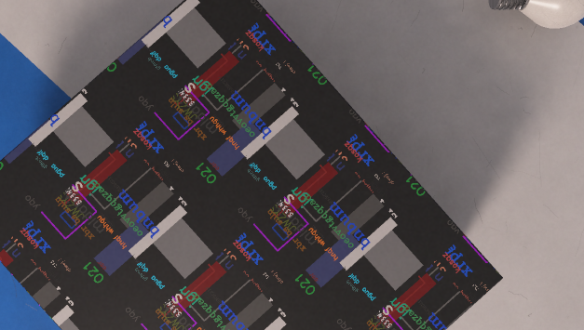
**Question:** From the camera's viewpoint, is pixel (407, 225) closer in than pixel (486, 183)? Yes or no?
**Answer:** Yes.

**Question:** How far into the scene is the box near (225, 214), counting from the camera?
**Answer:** ~21.6 cm.

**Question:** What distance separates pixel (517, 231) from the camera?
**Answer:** ~28.3 cm.

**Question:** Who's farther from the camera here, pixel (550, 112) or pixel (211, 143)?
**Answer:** Pixel (550, 112).

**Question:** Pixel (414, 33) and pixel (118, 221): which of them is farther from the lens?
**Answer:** Pixel (414, 33).

